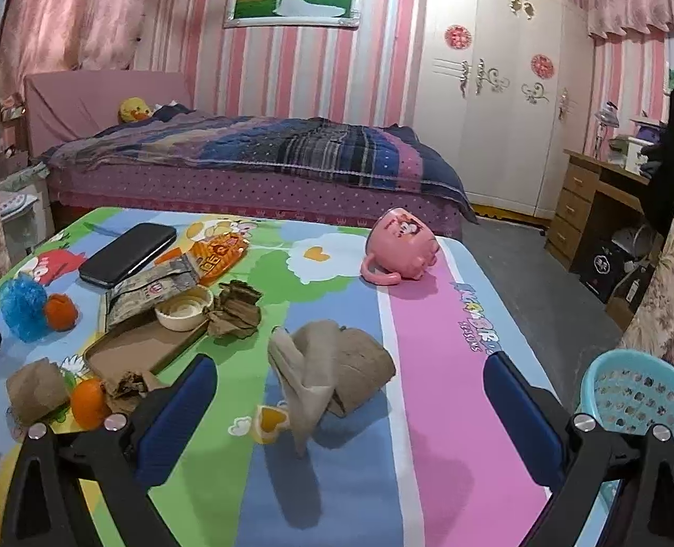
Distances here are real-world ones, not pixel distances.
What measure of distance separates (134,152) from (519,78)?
104.13 inches

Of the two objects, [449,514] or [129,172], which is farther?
[129,172]

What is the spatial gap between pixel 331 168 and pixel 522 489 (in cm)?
107.7

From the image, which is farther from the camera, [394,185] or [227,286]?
[394,185]

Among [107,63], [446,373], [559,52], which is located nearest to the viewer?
[446,373]

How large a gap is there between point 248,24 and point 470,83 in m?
2.15

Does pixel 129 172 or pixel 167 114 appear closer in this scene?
pixel 129 172

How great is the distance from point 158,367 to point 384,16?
10.593 ft

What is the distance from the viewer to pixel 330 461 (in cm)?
18.9

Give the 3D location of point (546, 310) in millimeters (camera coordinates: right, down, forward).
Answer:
(977, 183, 1284)

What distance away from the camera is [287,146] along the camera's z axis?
1.14m

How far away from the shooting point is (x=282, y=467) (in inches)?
7.15

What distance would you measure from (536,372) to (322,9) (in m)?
3.25

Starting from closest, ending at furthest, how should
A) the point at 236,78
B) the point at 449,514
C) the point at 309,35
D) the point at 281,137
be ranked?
the point at 449,514, the point at 281,137, the point at 309,35, the point at 236,78

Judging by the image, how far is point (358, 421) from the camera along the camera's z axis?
8.68 inches

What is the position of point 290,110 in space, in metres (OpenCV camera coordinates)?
(-0.456, -1.551, 2.801)

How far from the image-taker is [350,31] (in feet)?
7.80

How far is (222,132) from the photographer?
1.43 m

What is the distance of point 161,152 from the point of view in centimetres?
112.7

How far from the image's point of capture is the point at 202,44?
247.8cm

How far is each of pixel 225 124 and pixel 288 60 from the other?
3.694 ft

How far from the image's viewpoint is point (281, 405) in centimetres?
22.6

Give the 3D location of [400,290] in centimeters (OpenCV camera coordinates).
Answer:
(7.6, 2.0, 38.3)
